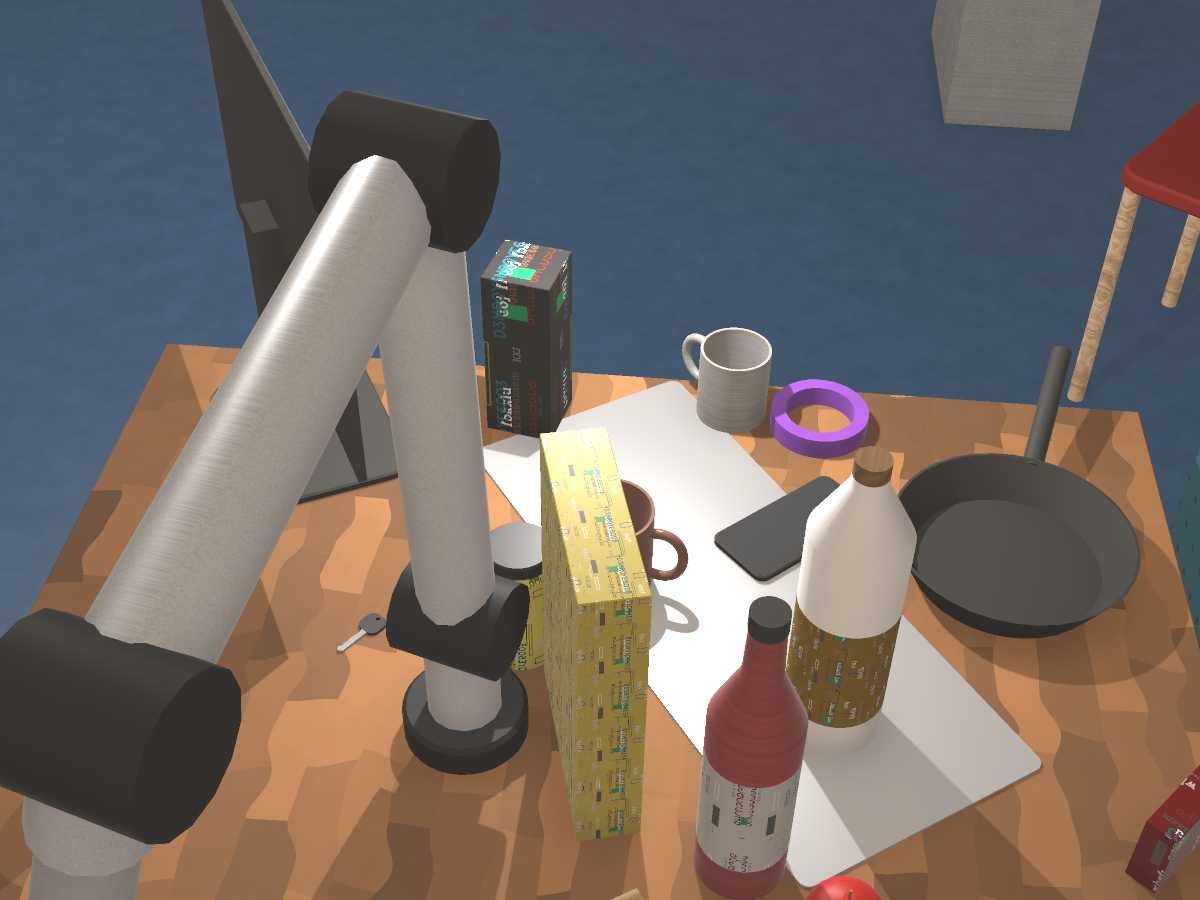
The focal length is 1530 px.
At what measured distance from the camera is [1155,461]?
259.1 centimetres

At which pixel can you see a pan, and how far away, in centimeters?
[1020,535], 155.2 centimeters

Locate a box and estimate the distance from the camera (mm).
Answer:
(594, 631), 1106 mm

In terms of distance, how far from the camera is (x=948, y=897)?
1.24 metres

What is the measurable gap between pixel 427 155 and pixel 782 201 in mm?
2358

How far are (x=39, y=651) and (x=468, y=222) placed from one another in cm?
39.6

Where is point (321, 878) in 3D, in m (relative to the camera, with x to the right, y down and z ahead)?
(-0.227, 0.350, 1.247)

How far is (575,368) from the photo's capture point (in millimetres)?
2762

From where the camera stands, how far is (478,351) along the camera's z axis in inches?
110.10

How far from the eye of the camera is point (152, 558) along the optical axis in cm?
72.9

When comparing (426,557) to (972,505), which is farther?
(972,505)

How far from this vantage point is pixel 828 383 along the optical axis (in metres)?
1.70

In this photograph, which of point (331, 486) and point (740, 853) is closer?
point (740, 853)

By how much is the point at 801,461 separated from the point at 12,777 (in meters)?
1.08

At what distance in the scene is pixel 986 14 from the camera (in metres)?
3.27

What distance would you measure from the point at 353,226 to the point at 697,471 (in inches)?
31.30

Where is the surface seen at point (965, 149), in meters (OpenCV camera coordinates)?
(0.805, -0.662, 3.364)

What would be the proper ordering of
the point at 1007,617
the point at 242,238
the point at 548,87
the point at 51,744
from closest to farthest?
1. the point at 51,744
2. the point at 1007,617
3. the point at 242,238
4. the point at 548,87

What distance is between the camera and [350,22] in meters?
3.79
